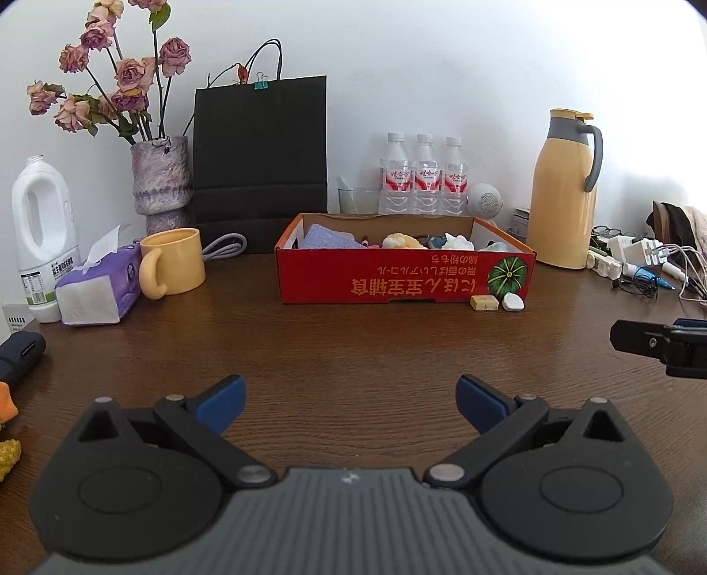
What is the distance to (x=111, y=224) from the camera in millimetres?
638

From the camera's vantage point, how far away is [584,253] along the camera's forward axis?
536 mm

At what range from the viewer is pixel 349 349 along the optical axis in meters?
0.315

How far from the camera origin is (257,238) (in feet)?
1.942

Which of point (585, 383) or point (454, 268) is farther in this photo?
point (454, 268)

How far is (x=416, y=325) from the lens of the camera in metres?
0.358

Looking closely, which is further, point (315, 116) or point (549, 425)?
point (315, 116)

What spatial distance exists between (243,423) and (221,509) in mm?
190

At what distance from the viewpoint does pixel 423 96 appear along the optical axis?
0.608 metres

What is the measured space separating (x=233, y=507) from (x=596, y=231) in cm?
100.0

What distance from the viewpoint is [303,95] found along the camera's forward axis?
498 mm

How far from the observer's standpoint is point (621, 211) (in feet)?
2.423

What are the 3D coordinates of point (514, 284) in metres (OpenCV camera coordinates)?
(0.212, -0.016, 0.397)

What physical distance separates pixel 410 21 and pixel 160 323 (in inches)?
29.60

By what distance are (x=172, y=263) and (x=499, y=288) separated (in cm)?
44.1

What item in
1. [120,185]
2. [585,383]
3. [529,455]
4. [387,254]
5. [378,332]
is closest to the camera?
[529,455]

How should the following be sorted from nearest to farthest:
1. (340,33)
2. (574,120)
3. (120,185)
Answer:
(574,120) → (340,33) → (120,185)

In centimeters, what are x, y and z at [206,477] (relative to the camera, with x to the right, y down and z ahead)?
(-2.9, 3.6, 5.4)

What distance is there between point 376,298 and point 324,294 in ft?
0.209

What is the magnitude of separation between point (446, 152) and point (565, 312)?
423 mm

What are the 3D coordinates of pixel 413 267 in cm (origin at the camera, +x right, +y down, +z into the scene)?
(7.2, -3.4, 38.3)

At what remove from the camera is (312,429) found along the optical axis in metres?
0.220

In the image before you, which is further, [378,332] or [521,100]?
[521,100]
